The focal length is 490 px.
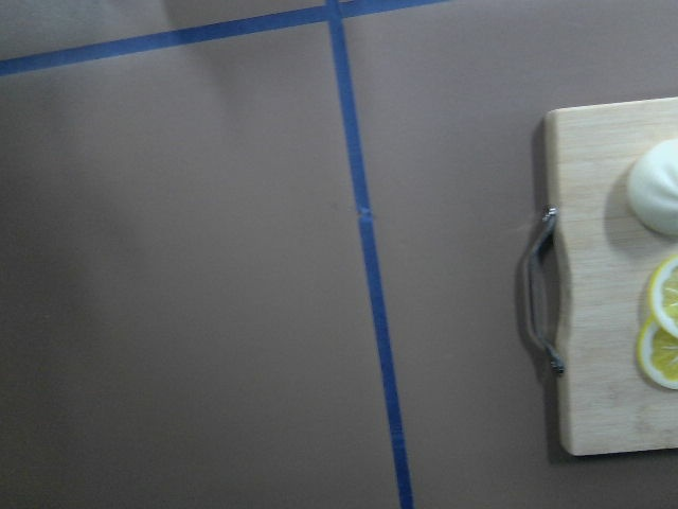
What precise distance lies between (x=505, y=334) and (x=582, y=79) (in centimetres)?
18.1

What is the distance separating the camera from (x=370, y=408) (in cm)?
36.0

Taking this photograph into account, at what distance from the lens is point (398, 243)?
0.345m

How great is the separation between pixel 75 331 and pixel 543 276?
338mm

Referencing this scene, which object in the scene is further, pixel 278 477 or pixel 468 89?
pixel 278 477

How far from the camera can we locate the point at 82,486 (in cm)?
37.4

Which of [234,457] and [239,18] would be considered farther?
[234,457]

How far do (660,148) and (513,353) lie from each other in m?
0.162

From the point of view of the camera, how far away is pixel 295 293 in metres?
0.351

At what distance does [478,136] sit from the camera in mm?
334

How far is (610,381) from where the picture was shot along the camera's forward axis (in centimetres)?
33.8

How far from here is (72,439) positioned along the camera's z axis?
14.54 inches

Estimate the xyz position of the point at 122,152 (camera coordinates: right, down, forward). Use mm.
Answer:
(-150, -73, 341)

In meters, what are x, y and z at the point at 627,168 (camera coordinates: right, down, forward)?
(0.187, -0.058, 0.319)

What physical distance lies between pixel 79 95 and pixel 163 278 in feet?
0.449

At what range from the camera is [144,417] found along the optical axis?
0.366 meters

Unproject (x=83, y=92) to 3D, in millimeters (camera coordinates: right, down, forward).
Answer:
(-176, -113, 337)

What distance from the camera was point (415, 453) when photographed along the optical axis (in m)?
0.364

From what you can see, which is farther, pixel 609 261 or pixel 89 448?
pixel 89 448

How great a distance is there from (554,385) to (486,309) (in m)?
0.075

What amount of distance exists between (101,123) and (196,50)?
0.083 m
